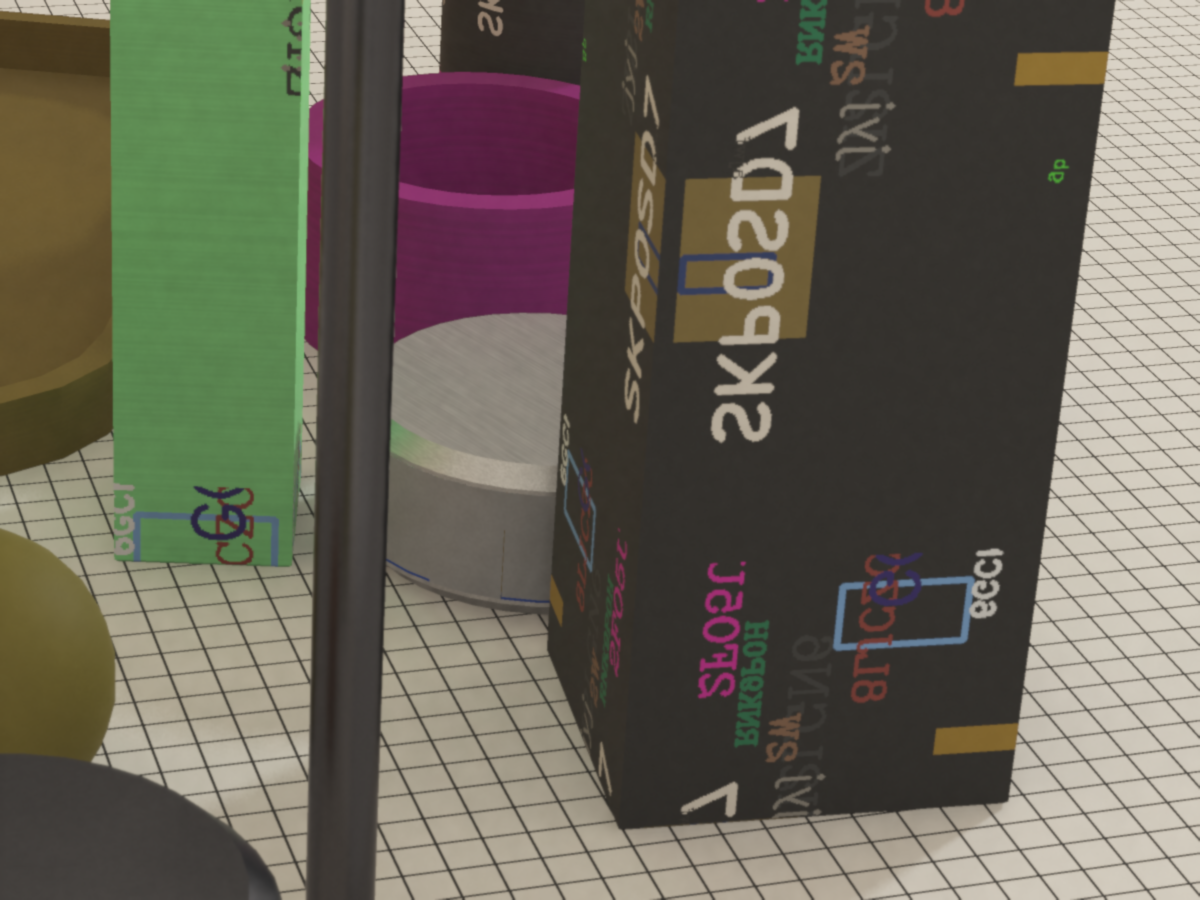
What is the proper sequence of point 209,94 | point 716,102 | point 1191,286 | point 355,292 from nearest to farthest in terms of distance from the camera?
1. point 355,292
2. point 716,102
3. point 209,94
4. point 1191,286

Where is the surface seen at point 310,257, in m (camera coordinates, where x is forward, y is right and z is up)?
(0.794, -0.070, 0.047)

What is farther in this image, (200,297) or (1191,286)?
(1191,286)

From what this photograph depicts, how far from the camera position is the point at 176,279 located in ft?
2.199

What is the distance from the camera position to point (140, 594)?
0.687 metres

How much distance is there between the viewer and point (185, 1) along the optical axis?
0.644m

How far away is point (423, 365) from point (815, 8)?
0.620ft

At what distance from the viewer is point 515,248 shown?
0.768m

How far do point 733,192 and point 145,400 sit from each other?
0.171m

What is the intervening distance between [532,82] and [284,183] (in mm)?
190

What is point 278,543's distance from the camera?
2.291 ft

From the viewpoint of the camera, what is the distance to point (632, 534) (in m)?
0.594

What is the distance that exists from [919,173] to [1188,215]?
1.198 feet

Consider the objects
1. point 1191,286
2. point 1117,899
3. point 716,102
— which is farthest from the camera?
point 1191,286

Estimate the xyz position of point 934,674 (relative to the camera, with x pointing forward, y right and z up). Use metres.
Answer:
(0.616, 0.063, -0.042)

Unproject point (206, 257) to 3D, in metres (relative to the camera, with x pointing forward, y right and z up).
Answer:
(0.668, -0.080, 0.039)

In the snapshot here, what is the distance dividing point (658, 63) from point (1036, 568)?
12.4 centimetres

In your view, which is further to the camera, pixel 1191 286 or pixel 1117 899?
pixel 1191 286

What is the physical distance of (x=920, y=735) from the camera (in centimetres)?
62.1

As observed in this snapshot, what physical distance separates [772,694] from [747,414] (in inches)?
2.32

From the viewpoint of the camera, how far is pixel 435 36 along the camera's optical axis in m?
1.013

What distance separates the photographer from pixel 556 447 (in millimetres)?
682

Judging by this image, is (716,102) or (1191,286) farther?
(1191,286)
